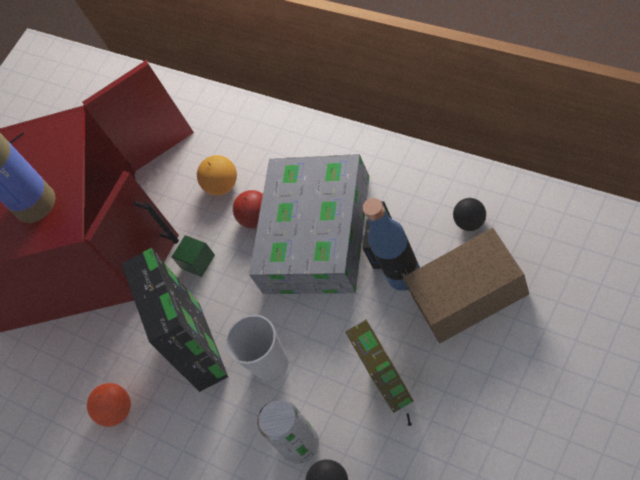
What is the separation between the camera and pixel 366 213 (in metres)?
1.66

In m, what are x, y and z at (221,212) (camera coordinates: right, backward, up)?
(-0.183, -2.029, 0.051)

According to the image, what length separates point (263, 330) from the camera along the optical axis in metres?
1.81

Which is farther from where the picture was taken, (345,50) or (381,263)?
(345,50)

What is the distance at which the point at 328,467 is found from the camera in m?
1.66

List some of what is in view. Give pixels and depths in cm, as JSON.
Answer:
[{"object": "ball", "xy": [469, 214], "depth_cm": 181.8}]

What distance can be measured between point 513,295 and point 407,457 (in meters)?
0.31

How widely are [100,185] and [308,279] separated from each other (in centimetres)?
53.1

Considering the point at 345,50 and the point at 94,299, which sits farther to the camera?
the point at 345,50

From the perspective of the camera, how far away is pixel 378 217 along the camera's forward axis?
65.65 inches

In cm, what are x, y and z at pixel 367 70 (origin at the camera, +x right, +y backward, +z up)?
(9.4, -216.6, 33.6)

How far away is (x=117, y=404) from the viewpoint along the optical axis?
5.991 ft

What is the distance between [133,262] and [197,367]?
0.20m

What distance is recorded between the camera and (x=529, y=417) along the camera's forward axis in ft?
5.50

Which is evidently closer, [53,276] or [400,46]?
[53,276]

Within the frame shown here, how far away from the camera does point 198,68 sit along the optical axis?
253.8 cm

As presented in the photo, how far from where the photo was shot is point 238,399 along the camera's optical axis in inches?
72.09

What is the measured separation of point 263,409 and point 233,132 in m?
0.65
